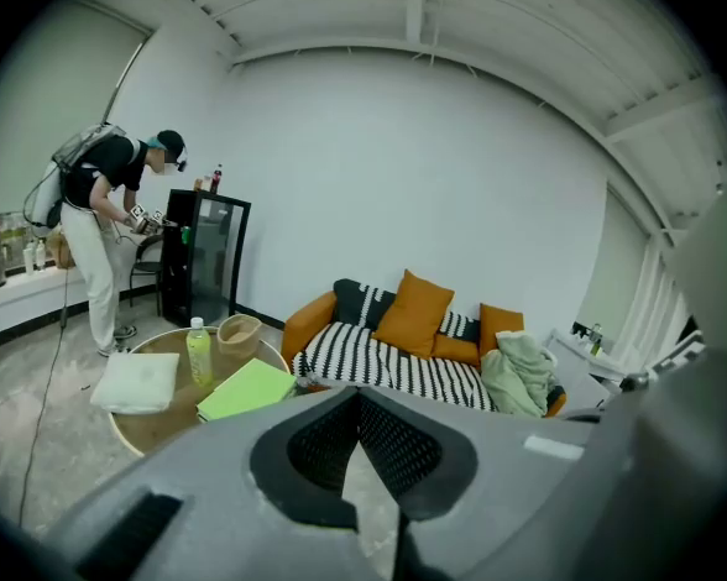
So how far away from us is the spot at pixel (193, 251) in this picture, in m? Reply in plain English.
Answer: Around 0.978 m.
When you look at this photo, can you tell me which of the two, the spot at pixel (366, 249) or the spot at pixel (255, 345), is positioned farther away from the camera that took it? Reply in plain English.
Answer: The spot at pixel (366, 249) is the farther one.
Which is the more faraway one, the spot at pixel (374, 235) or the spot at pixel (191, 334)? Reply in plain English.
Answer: The spot at pixel (374, 235) is more distant.
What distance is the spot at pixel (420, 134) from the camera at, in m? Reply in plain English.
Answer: Somewhere near 1.144 m.
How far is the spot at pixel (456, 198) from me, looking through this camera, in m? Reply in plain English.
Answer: 1.201 m or so.
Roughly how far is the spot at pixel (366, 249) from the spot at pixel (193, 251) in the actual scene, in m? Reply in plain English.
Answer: Just about 1.230 m.
